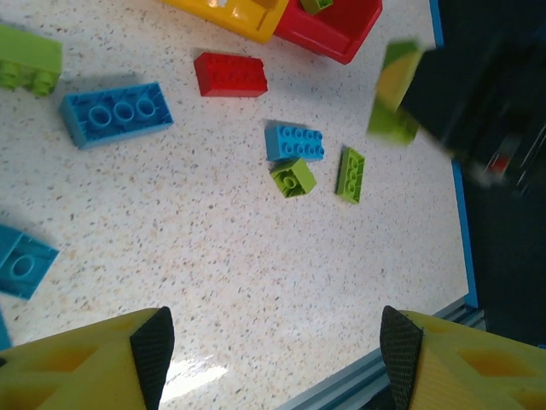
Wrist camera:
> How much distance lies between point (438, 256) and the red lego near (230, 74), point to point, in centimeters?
46.3
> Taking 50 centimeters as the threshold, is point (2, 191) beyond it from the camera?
Nope
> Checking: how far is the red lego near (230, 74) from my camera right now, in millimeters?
289
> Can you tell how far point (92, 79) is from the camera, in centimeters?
23.2
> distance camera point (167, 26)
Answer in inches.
10.8
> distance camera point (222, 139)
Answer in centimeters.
29.8
